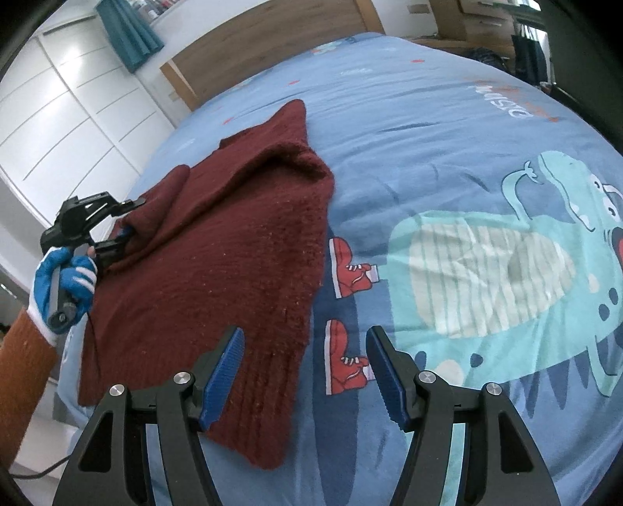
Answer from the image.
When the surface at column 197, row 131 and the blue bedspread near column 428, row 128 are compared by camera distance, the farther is the surface at column 197, row 131.
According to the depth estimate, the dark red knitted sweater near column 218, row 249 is 0.205 m from the camera.
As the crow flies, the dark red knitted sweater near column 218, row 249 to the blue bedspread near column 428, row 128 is 0.249 m.
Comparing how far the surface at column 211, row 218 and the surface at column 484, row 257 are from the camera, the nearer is the surface at column 484, row 257.
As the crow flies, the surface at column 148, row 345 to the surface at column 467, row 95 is 0.509 m.
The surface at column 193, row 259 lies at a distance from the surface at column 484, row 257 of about 0.239 m.
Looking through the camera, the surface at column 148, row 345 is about 0.191 m away.
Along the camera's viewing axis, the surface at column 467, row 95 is 0.221 m out.
